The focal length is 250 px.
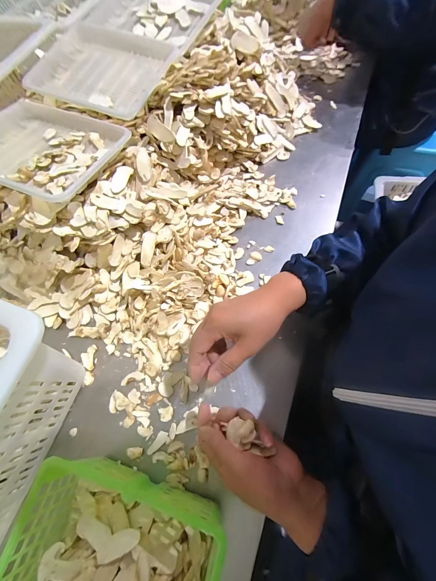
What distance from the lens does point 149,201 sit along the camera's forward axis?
0.460 metres

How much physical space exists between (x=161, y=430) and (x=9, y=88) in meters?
0.731

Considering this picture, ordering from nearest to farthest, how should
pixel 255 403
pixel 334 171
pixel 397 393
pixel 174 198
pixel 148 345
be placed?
pixel 397 393 < pixel 255 403 < pixel 148 345 < pixel 174 198 < pixel 334 171

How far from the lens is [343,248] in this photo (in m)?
0.309

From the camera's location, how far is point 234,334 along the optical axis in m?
0.288

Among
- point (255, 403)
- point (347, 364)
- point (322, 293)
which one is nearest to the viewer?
point (347, 364)

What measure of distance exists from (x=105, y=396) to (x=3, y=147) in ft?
1.552

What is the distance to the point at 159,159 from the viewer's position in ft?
1.588

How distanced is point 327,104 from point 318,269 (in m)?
0.573

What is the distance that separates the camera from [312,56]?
2.339 ft

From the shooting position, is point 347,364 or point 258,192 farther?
point 258,192

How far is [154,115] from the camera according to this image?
0.453 m

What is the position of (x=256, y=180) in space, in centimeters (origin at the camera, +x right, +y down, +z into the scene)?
(8.5, -24.1, 54.1)

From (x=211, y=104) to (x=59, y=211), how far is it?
33.1 centimetres

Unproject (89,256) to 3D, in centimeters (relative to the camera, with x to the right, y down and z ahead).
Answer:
(-23.2, -6.2, 44.7)

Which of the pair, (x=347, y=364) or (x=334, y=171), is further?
(x=334, y=171)

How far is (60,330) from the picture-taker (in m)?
0.452

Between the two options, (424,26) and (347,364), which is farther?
(424,26)

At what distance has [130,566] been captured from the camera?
0.848 ft

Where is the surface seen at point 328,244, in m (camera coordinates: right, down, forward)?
(0.145, -0.060, 0.326)

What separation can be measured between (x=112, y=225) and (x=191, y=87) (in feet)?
1.006

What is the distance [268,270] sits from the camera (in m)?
0.454

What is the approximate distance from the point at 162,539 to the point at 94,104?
65.6 centimetres
